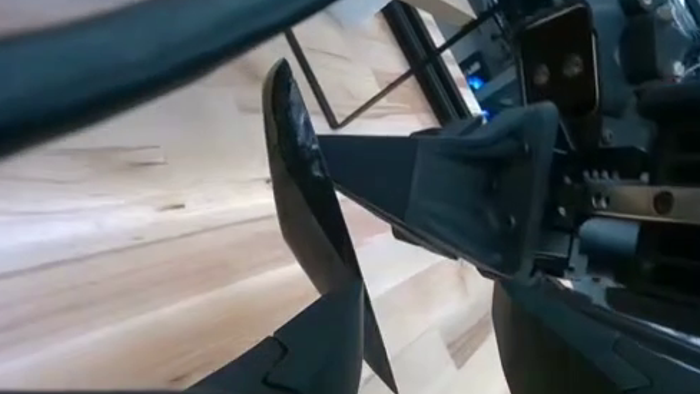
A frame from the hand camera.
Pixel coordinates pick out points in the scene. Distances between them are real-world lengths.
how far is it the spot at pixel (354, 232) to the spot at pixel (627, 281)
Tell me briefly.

About 24.8 cm apart.

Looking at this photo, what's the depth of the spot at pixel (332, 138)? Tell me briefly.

I'd estimate 15.5 cm.

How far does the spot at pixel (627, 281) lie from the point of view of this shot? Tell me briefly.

Looks like 12.9 cm.

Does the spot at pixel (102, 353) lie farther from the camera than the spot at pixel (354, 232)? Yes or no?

no

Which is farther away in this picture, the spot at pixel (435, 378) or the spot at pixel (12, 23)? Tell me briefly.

The spot at pixel (435, 378), by depth.

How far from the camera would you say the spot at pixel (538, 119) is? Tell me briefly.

I'd estimate 14.7 cm.

